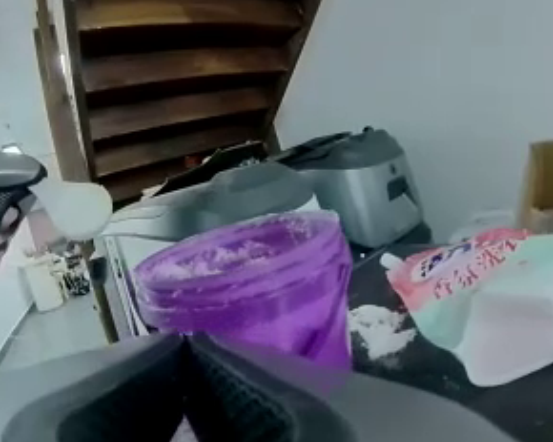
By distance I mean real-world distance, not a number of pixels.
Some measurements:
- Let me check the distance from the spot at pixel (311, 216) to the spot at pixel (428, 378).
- 18.3 centimeters
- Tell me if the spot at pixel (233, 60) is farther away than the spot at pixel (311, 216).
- Yes
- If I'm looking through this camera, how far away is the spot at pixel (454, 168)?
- 117.9 centimeters
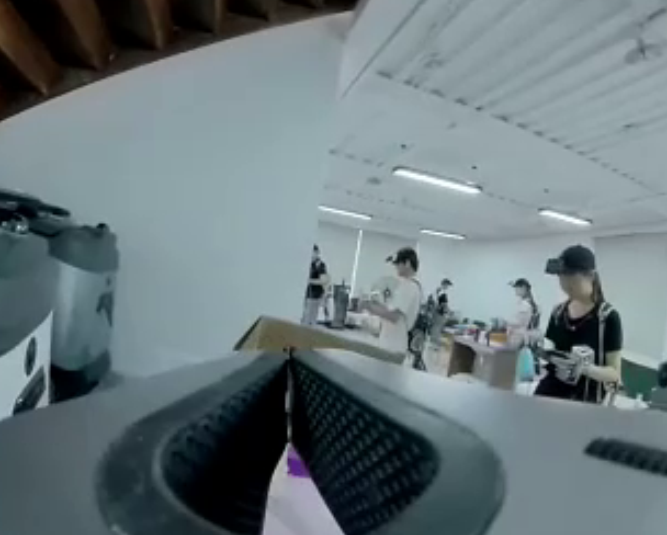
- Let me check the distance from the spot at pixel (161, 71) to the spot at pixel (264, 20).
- 56.2 centimeters
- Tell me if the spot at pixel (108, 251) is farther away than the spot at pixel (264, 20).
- No
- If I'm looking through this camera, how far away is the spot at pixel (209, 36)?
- 118.5 centimeters
